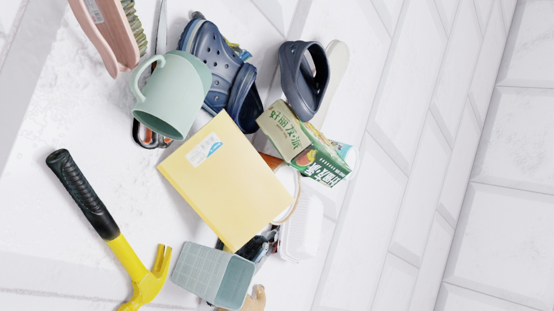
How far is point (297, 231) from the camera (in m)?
1.026
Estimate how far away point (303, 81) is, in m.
0.820
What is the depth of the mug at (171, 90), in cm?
64.9
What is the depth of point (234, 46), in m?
0.771
